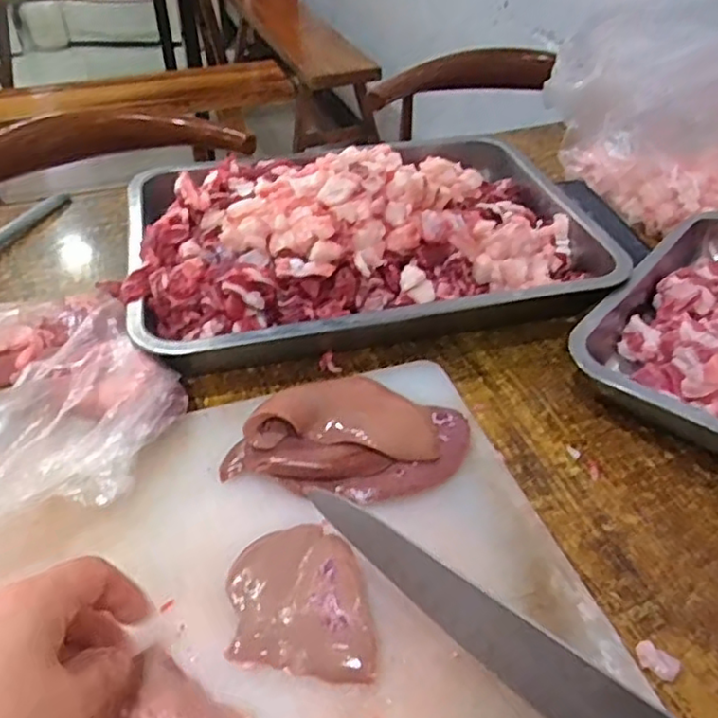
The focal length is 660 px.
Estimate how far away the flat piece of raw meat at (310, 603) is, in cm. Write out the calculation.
Endpoints: (306, 524), (306, 676)
Real size ≈ 7.8 cm
Size in pixels = 676 - 524 = 152 px
Distance from the camera = focal length * real size / size in pixels = 660 * 7.8 / 152 = 33.9 cm
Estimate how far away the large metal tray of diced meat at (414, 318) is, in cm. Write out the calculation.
Endpoints: (126, 322), (631, 259)
Real size ≈ 44.5 cm
Size in pixels = sqrt((631 - 126)^2 + (322 - 259)^2) = 509 px
Distance from the camera = focal length * real size / size in pixels = 660 * 44.5 / 509 = 57.7 cm
